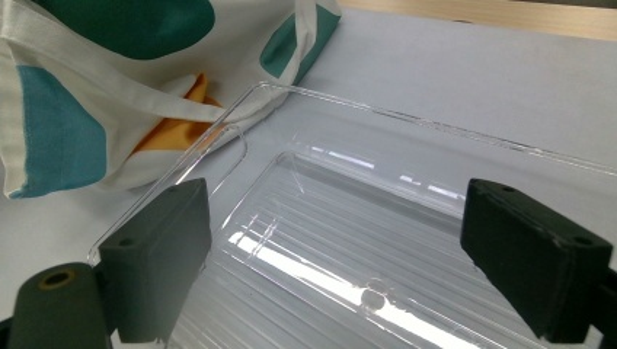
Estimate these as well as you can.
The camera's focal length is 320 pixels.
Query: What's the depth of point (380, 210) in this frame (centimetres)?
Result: 23.5
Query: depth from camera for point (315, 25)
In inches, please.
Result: 11.9
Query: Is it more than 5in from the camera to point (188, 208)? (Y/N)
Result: N
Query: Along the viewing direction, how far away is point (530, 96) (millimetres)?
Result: 273
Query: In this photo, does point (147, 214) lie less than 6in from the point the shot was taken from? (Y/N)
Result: Y
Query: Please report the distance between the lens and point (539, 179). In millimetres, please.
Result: 222
